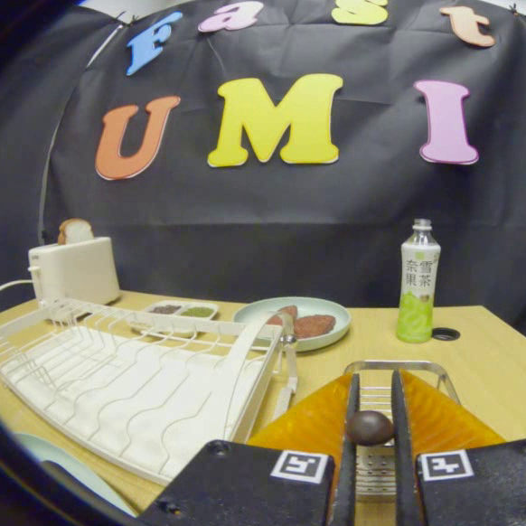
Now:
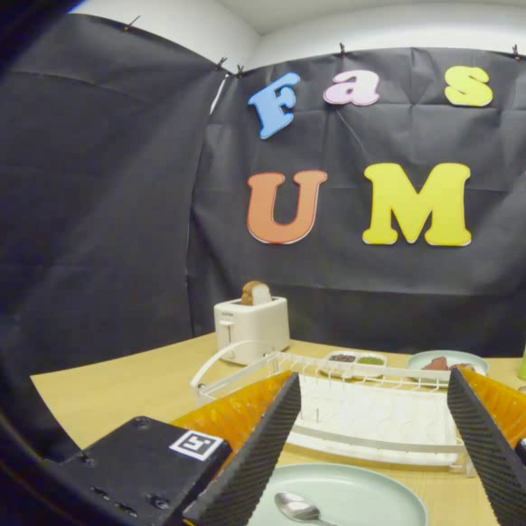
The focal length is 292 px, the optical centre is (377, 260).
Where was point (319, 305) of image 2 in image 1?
[158, 245]
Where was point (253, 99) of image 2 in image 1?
[132, 41]
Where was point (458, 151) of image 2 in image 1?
[333, 63]
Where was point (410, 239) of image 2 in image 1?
[263, 157]
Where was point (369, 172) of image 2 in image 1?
[223, 89]
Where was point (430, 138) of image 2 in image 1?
[301, 52]
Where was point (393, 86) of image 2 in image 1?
[276, 11]
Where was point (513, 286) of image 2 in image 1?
[393, 212]
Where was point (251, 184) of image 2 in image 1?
[105, 121]
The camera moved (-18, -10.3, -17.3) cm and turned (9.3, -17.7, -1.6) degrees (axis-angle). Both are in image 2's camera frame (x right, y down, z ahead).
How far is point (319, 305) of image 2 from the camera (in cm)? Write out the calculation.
In image 1: (158, 245)
Lens distortion: too large to triangulate
Depth by eye ≈ 95.9 cm
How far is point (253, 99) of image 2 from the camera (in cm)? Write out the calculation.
In image 1: (132, 41)
Lens distortion: too large to triangulate
Depth by eye ≈ 100.8 cm
